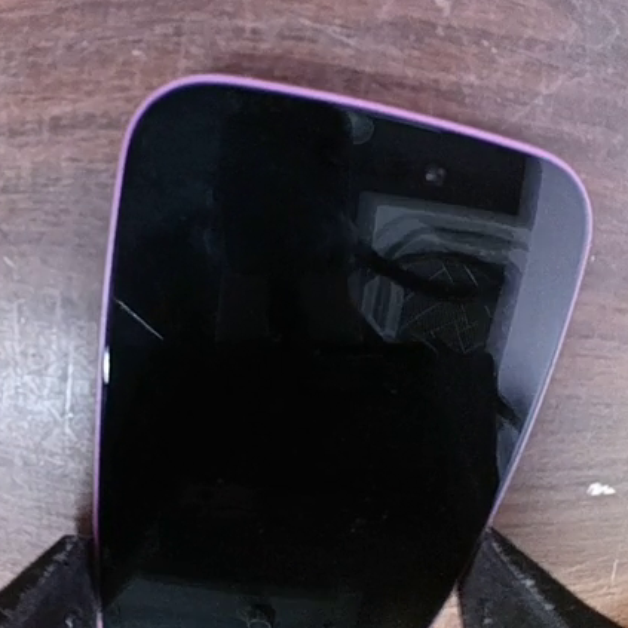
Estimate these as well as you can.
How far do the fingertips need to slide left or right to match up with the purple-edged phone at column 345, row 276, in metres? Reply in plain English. Measured left/right from the fingertips, the purple-edged phone at column 345, row 276 sits 0.009 meters right.
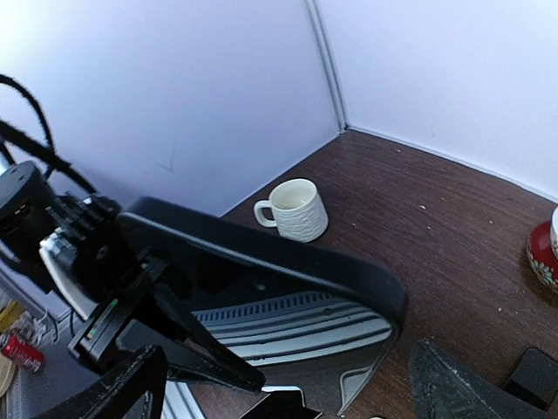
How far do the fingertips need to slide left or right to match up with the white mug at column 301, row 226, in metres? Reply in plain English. Measured left/right from the fingertips, the white mug at column 301, row 226 sits 0.029 meters right.
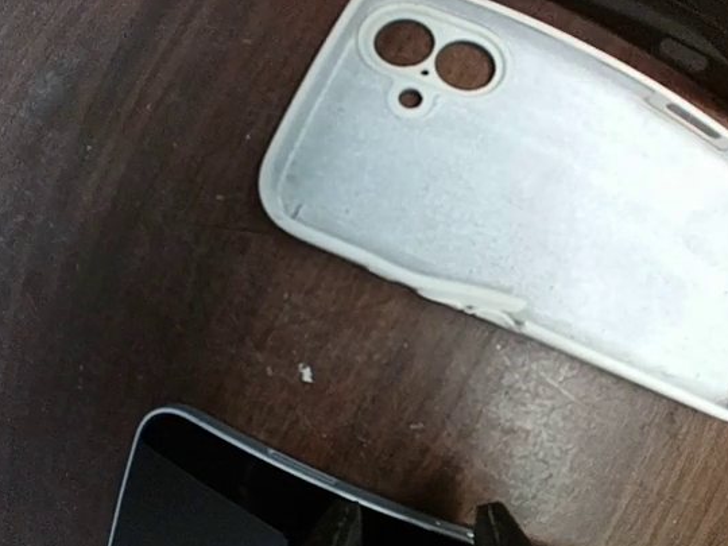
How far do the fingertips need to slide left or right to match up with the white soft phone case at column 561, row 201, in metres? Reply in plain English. Measured left/right from the fingertips, the white soft phone case sits 0.036 meters right.
